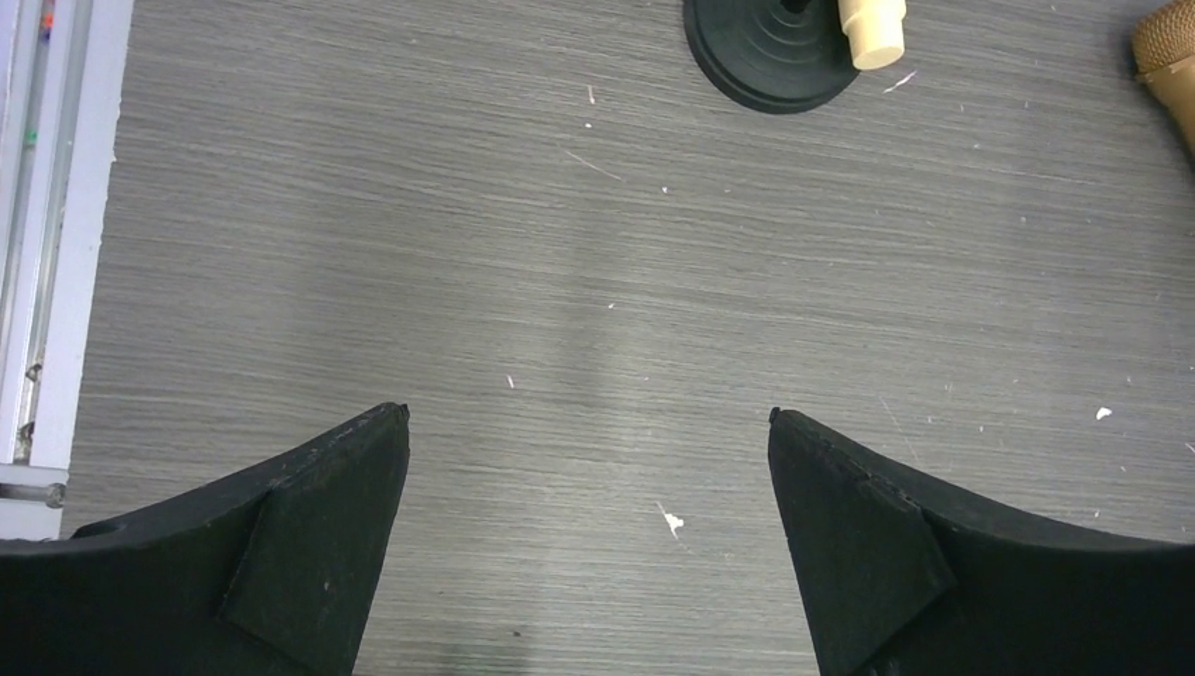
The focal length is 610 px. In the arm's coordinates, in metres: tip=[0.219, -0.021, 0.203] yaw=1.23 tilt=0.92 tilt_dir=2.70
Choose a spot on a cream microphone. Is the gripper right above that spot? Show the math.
Cream microphone: at (872, 42)
Going straight down, the gripper lands at: (550, 388)
Offset right in the picture ~ 0.160 m
Offset up in the picture ~ 0.176 m
Picture right, in the arm's axes = (cos(yaw), sin(yaw)) = (cos(1.23), sin(1.23)) = (0.334, 0.942)
Picture up, in the arm's axes = (-sin(yaw), cos(yaw)) = (-0.942, 0.334)
Move = offset right * picture right + offset up * picture up = 0.160 * (0.334, 0.942) + 0.176 * (-0.942, 0.334) = (-0.112, 0.210) m
New position = tip + move = (0.219, -0.021) + (-0.112, 0.210) = (0.107, 0.189) m
Distance to move = sqrt((-0.112)**2 + 0.210**2) = 0.238 m
Lined up (within 0.02 m)? 0.238 >= 0.02, so no
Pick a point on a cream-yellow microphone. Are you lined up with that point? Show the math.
Cream-yellow microphone: at (1163, 35)
Going straight down, the gripper lands at: (550, 388)
Offset right in the picture ~ 0.347 m
Offset up in the picture ~ 0.200 m
Picture right, in the arm's axes = (cos(yaw), sin(yaw)) = (cos(1.23), sin(1.23)) = (0.334, 0.942)
Picture up, in the arm's axes = (-sin(yaw), cos(yaw)) = (-0.942, 0.334)
Move = offset right * picture right + offset up * picture up = 0.347 * (0.334, 0.942) + 0.200 * (-0.942, 0.334) = (-0.073, 0.394) m
New position = tip + move = (0.219, -0.021) + (-0.073, 0.394) = (0.146, 0.373) m
Distance to move = sqrt((-0.073)**2 + 0.394**2) = 0.401 m
Lined up (within 0.02 m)? 0.401 >= 0.02, so no
